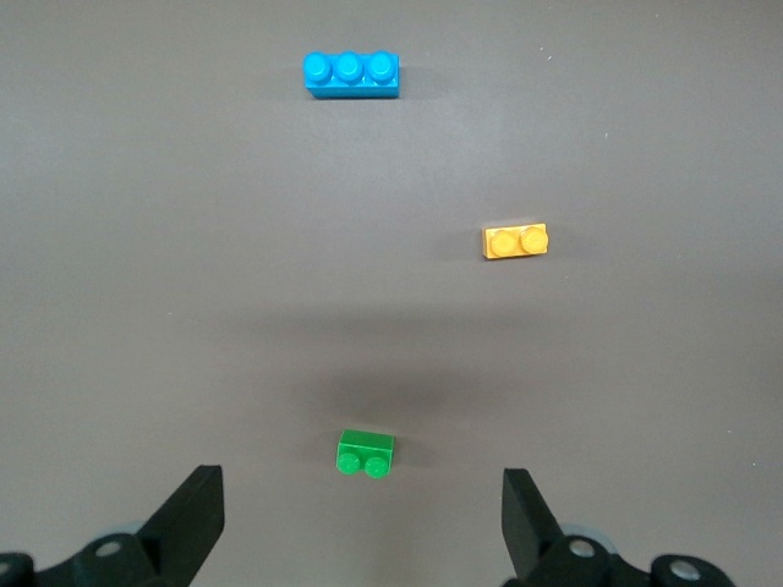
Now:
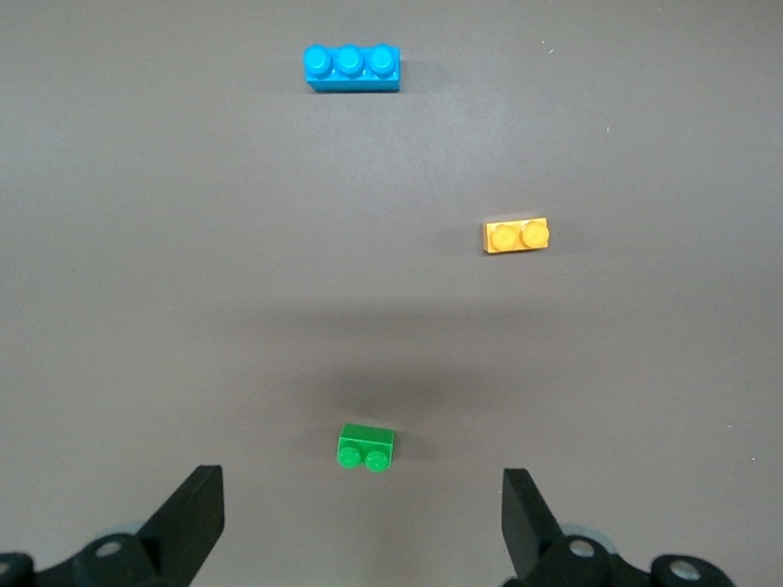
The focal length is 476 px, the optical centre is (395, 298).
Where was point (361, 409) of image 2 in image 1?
[361, 414]
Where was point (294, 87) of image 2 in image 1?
[293, 93]
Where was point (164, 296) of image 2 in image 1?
[163, 302]
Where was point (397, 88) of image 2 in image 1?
[396, 95]
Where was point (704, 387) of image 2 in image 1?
[704, 392]
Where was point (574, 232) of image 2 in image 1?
[573, 238]
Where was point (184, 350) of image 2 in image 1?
[183, 356]
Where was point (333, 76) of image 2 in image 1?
[332, 83]
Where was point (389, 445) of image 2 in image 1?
[389, 451]
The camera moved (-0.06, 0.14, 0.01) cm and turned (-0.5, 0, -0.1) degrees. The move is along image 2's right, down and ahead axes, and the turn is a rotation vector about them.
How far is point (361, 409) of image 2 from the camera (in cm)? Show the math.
Same point in image 1: (361, 414)
Lens distortion: small
Without the rotation = (361, 414) rotated by (0.5, 0, 0.1) degrees = (361, 410)
Parallax in y = 410 - 409 = 1 px, too small to triangulate
Depth ≈ 57.6 cm
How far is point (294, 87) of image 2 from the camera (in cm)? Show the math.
Same point in image 1: (293, 93)
Lens distortion: small
Without the rotation = (293, 93) rotated by (0.5, 0, 0.1) degrees = (293, 88)
Parallax in x = 293 - 294 = -1 px, too small to triangulate
Depth ≈ 50.6 cm
